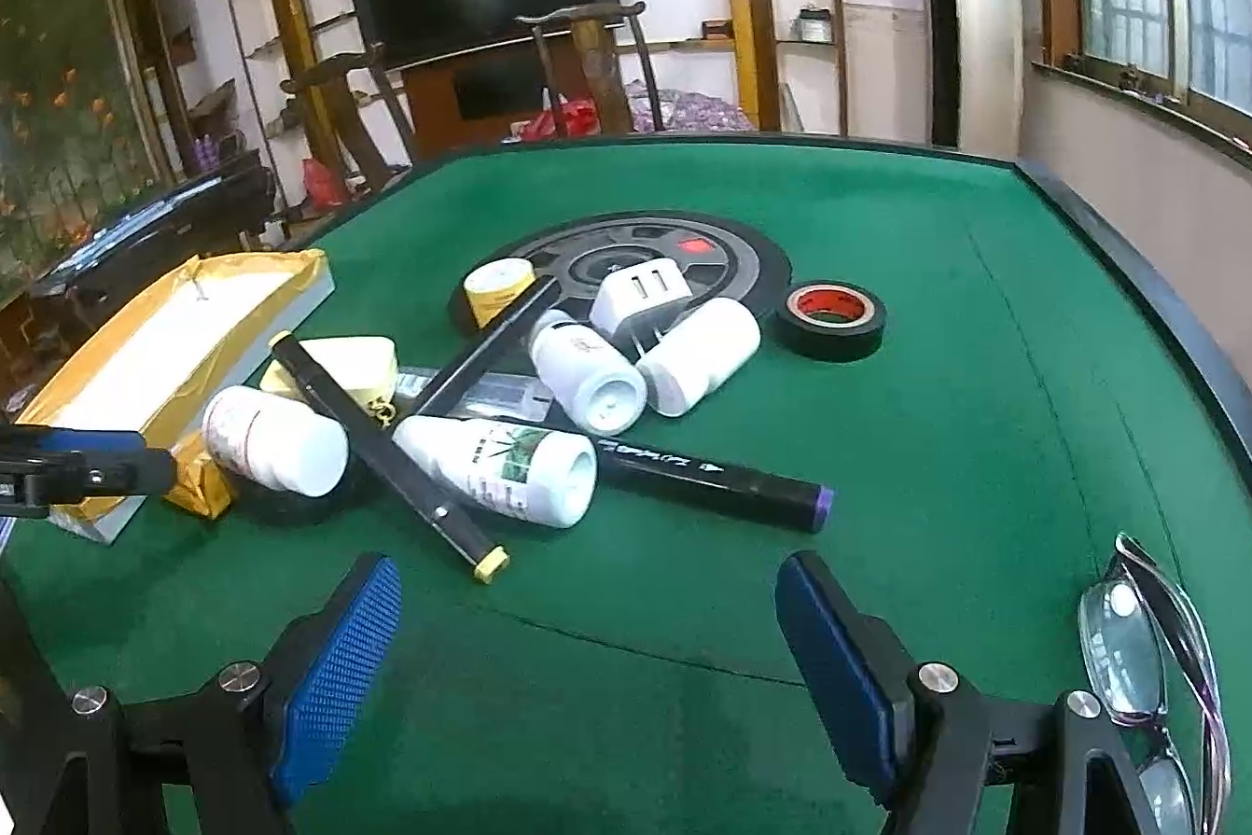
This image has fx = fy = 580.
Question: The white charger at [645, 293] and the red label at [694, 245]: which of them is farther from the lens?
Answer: As for the white charger at [645, 293] and the red label at [694, 245], the farther away is the red label.

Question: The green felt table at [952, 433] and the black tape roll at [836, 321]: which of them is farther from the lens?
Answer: As for the green felt table at [952, 433] and the black tape roll at [836, 321], the farther away is the black tape roll.

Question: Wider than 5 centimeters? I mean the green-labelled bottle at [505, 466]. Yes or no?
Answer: No

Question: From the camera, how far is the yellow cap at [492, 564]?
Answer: The yellow cap at [492, 564] appears at a camera distance of 20.0 centimeters.

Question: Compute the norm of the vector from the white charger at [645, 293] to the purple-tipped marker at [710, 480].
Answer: The distance of the white charger at [645, 293] from the purple-tipped marker at [710, 480] is about 10.8 centimeters.

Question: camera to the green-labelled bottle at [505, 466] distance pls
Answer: Along the camera's viewing axis, the green-labelled bottle at [505, 466] is 21.1 centimeters out.

